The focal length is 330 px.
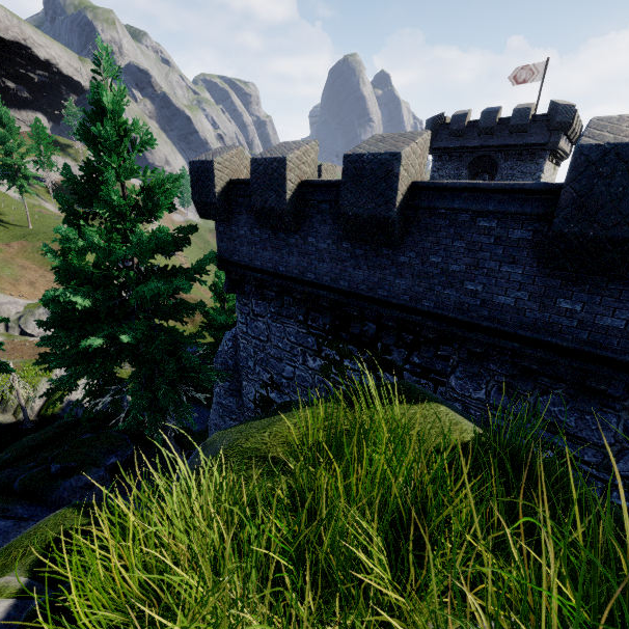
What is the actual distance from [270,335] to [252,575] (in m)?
10.1

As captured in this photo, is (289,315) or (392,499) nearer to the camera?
(392,499)

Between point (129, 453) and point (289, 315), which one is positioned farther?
point (129, 453)

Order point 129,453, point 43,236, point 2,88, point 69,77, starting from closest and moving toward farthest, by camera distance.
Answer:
point 129,453, point 43,236, point 2,88, point 69,77

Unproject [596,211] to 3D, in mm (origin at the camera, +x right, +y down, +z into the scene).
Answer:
(3961, -1450, 4742)

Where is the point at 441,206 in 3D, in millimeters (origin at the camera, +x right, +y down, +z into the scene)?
(2444, -2085, 6442)

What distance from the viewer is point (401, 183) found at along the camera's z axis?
650 centimetres

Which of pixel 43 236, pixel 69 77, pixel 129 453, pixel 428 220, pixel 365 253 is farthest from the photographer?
pixel 69 77

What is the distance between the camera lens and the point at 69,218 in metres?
9.34

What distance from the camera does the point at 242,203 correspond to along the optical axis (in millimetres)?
10189

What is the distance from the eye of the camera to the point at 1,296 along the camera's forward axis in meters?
34.4

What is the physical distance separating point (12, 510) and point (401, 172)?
1327cm

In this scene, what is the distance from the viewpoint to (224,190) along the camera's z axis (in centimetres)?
1030

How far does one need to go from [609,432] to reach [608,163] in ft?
15.4

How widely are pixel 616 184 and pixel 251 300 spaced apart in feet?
32.1

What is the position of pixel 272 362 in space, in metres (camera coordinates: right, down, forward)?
(-1.53, 1.76, 12.05)

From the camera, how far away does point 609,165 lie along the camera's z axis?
454 centimetres

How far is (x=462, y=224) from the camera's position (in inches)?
251

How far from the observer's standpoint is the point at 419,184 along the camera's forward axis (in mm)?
6705

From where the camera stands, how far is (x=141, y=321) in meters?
9.07

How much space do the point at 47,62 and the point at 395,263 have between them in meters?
95.6

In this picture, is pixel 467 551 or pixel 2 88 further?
pixel 2 88

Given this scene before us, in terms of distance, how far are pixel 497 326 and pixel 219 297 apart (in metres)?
21.9
